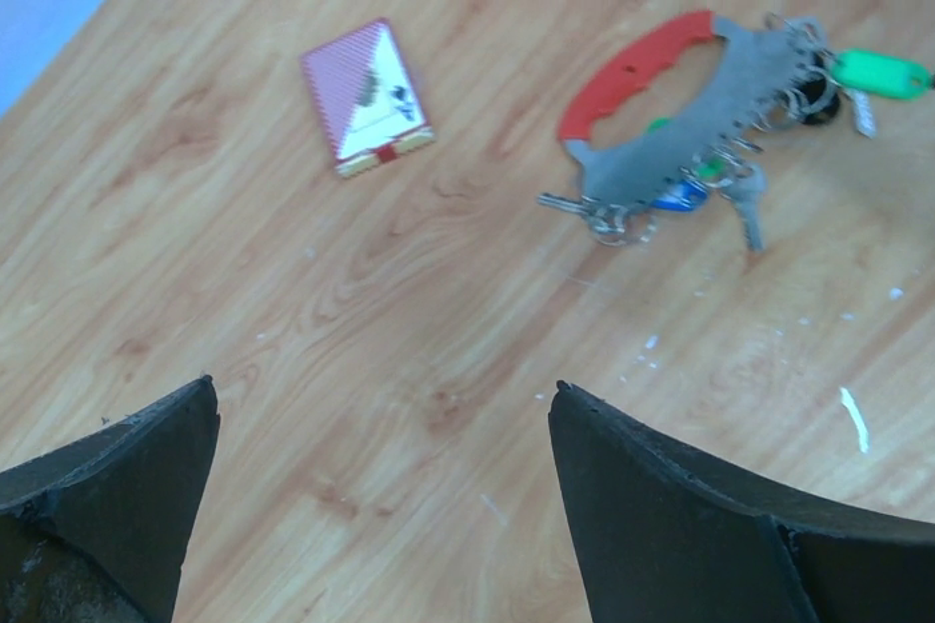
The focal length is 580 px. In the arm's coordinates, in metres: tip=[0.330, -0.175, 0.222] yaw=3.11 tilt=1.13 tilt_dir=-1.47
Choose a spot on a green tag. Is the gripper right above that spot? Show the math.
Green tag: pixel (879, 74)
Spot straight below the gripper: (475, 430)
Offset right in the image: about 0.231 m
Offset up in the image: about 0.196 m
Image right, in the arm's axes = (cos(yaw), sin(yaw)) = (cos(3.11), sin(3.11)) = (-1.000, 0.032)
Image up, in the arm's axes = (-sin(yaw), cos(yaw)) = (-0.032, -1.000)
Move = offset right * image right + offset up * image up = 0.231 * (-1.000, 0.032) + 0.196 * (-0.032, -1.000) = (-0.237, -0.189) m
Target = tip + move = (0.330, -0.175) + (-0.237, -0.189) = (0.093, -0.364) m
Distance to move = sqrt((-0.237)^2 + (-0.189)^2) = 0.303 m
Lined up (within 0.02 m)? 0.303 >= 0.02, so no
